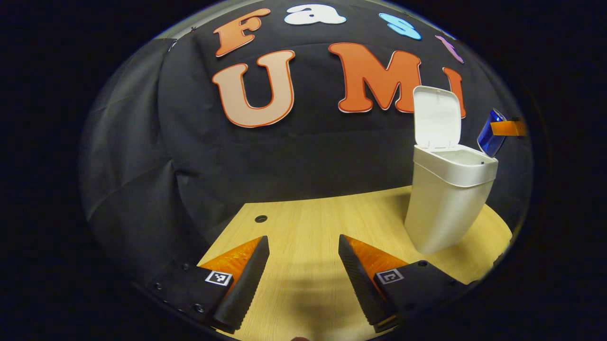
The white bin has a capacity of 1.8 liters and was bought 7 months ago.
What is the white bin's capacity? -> 1.8 liters
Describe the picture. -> A fisheye view shows a two-fingered gripper over a light wooden surface with an open white bin on the right and colorful letters on a black backdrop.
What's the distance to the wooden desk at (308, 222) from the camera position? -> 0.511 metres
The surface at (420, 246) — depth? -> 0.258 metres
Depth estimate for the surface at (292, 212), please. -> 0.589 metres
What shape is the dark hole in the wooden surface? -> Round
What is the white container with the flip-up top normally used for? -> Holding trash
Give me the range from the camera to the surface at (416, 208). -> 0.311 metres
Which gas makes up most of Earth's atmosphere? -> Nitrogen
